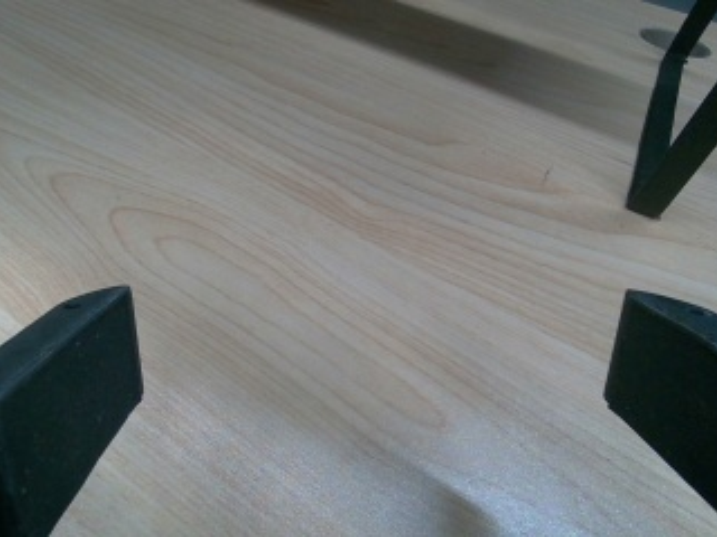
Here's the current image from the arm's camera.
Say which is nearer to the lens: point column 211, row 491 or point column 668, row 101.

Point column 211, row 491.

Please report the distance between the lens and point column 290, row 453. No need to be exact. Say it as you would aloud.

Eight centimetres.

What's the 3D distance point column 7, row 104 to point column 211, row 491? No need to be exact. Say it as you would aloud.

Twelve centimetres.

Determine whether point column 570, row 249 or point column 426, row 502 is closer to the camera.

Point column 426, row 502.

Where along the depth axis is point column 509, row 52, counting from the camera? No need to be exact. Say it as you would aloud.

Twenty-one centimetres.

